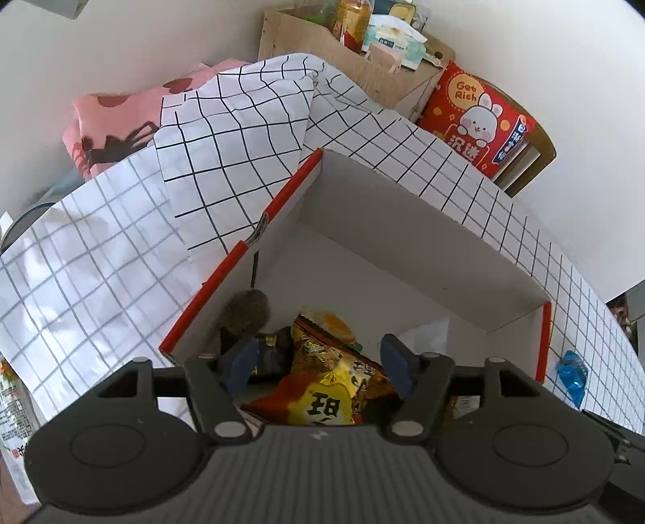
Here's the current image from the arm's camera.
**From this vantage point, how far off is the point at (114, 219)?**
The camera is 0.263 m from the point at (114, 219).

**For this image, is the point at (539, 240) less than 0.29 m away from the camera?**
No.

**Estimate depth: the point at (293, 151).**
Somewhere near 0.387 m.

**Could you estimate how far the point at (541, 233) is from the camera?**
Roughly 0.462 m from the viewpoint.

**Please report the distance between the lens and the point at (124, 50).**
Roughly 0.295 m.

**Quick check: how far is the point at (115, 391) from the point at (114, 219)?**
I'd say 0.264 m.

